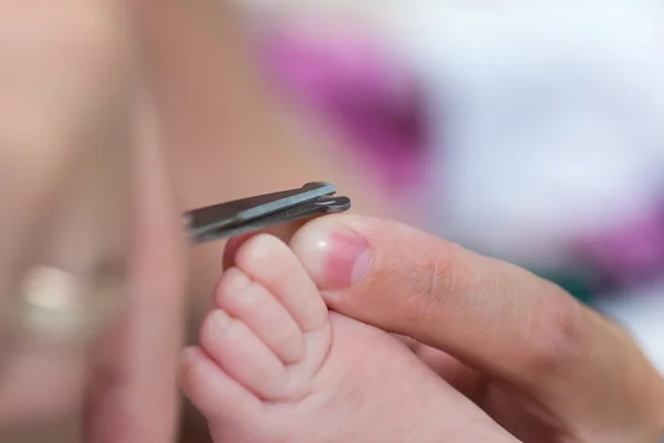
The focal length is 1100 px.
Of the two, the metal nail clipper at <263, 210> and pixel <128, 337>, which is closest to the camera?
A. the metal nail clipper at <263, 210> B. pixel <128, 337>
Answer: B.
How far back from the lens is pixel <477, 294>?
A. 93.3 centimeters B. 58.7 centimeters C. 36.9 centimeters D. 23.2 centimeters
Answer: D.
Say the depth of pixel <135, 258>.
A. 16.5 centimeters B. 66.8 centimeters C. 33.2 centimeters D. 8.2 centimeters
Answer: A.
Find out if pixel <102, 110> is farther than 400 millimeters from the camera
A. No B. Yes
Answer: A.
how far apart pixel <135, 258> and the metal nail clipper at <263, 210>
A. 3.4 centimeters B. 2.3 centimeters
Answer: A.
